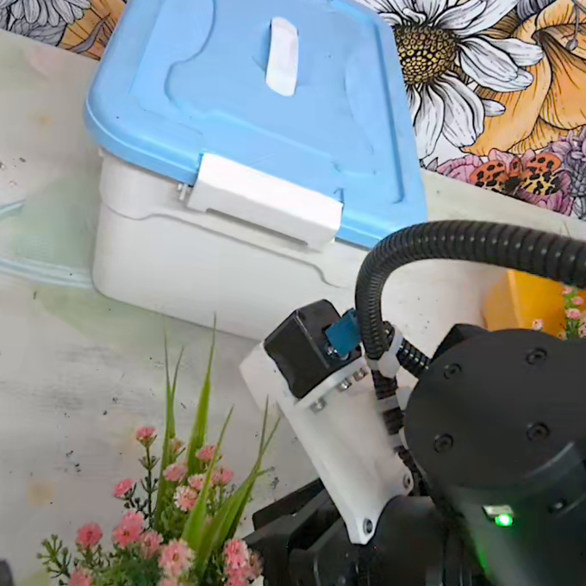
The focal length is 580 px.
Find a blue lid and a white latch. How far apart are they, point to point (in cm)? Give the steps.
Blue lid: pixel (183, 98), depth ≈ 37.1 cm
White latch: pixel (234, 188), depth ≈ 34.7 cm
Difference in the image plane ≈ 6.7 cm
Depth difference = 37.1 − 34.7 = 2.4 cm
Total distance = √(difference in the image plane² + depth difference²) = √(6.7² + 2.4²) = 7.1 cm
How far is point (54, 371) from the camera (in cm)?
41.5
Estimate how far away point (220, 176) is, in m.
0.345
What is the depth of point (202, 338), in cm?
48.2
